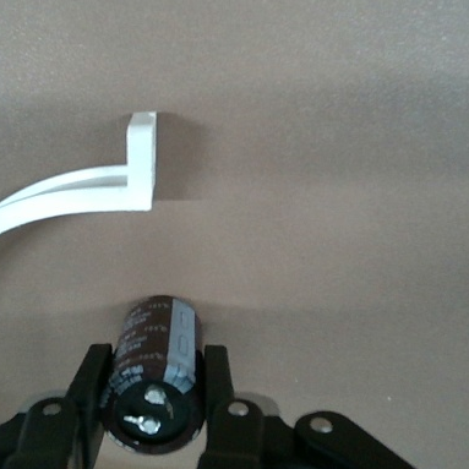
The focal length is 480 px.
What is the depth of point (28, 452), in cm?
9.5
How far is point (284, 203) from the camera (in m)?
0.159
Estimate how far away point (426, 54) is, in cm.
14.6
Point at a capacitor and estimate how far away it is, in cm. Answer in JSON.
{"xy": [151, 401], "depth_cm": 12.8}
